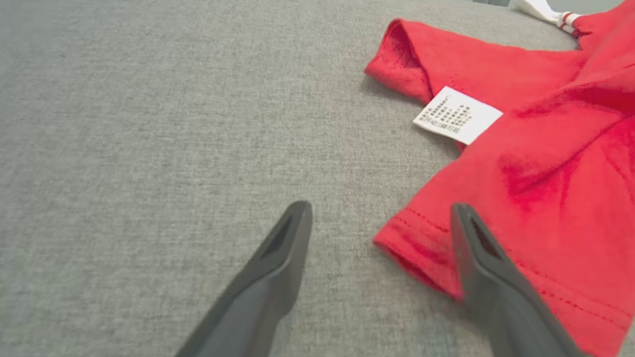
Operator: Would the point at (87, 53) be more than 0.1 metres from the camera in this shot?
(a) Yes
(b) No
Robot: a
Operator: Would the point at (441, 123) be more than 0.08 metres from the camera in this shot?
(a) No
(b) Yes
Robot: b
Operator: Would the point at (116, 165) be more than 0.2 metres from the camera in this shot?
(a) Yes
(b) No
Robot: b
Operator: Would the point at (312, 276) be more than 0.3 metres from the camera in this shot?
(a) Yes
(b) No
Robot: b
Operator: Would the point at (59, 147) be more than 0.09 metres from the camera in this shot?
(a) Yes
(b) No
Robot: a
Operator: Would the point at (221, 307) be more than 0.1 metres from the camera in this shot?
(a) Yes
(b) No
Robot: b
